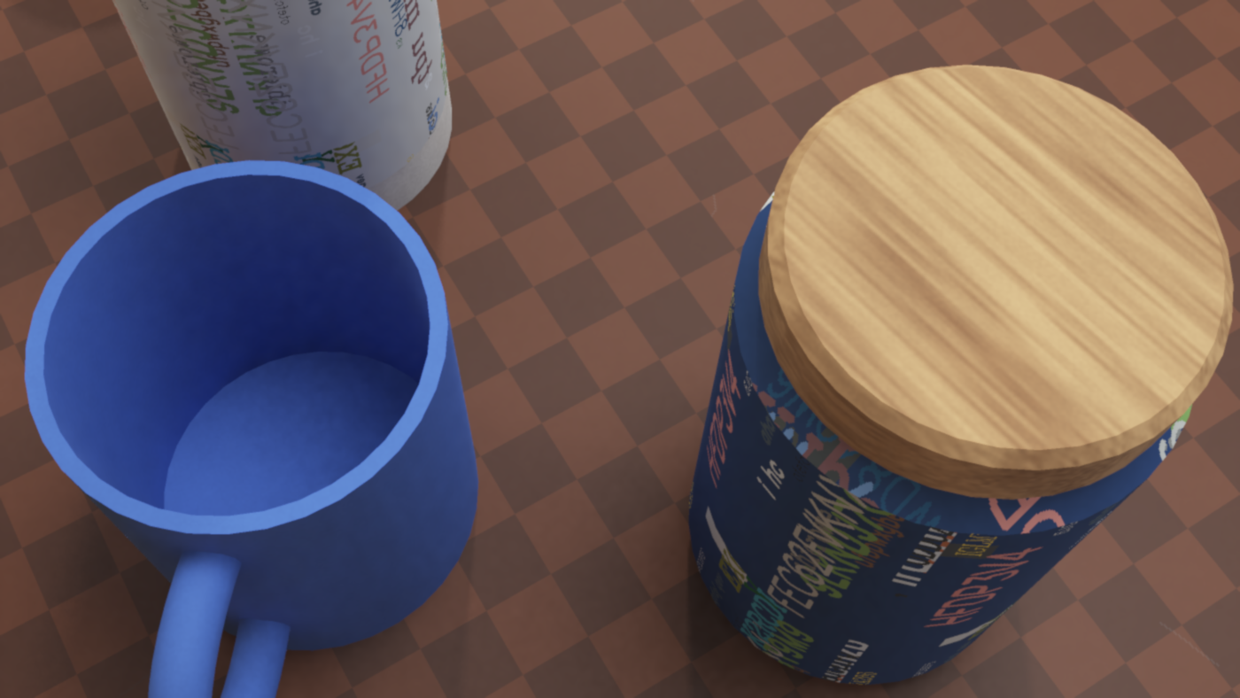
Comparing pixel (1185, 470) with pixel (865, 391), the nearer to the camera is pixel (865, 391).
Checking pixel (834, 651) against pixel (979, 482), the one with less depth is pixel (979, 482).
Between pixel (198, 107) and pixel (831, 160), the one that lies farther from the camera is pixel (198, 107).
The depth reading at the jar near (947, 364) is 17.8 cm.
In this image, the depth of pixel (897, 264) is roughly 18.4 cm.
